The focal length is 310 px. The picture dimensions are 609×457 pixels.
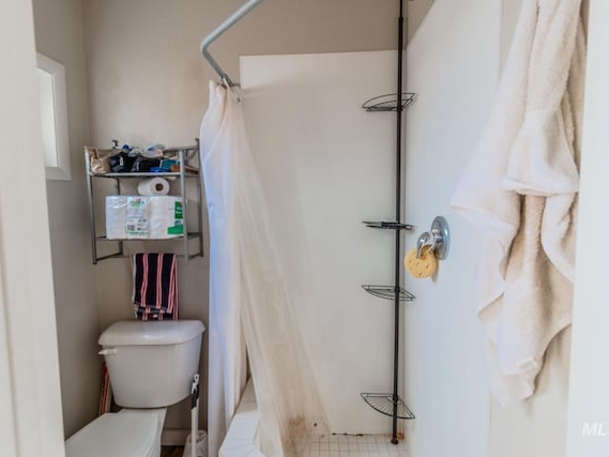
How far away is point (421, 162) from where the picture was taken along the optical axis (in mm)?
1294

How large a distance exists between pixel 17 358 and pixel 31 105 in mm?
337

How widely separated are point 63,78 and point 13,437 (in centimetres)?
166

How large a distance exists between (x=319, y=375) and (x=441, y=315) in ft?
2.62

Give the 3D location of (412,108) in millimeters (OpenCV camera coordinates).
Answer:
(492, -547, 1397)

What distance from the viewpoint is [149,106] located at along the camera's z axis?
1.59 metres

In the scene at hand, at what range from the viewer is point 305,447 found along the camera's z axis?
1.50 meters

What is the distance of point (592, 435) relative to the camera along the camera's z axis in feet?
1.28

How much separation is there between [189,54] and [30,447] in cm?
167

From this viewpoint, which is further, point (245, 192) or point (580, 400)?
point (245, 192)

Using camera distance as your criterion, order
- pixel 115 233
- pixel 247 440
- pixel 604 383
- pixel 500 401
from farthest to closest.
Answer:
1. pixel 115 233
2. pixel 247 440
3. pixel 500 401
4. pixel 604 383

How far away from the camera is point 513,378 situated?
2.07 feet

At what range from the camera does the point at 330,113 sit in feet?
4.99

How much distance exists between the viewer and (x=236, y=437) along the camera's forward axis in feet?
4.00

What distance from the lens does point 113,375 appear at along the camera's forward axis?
150 centimetres

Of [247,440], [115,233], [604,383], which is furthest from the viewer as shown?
[115,233]

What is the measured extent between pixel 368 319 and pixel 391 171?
759mm

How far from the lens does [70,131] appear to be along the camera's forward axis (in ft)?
4.96

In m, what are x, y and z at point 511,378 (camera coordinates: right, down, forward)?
(0.43, 0.31, 0.63)

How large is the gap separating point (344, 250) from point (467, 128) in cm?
83

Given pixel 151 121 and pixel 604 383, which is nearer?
pixel 604 383

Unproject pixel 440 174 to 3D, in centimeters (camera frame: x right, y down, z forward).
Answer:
(48, -19, 109)
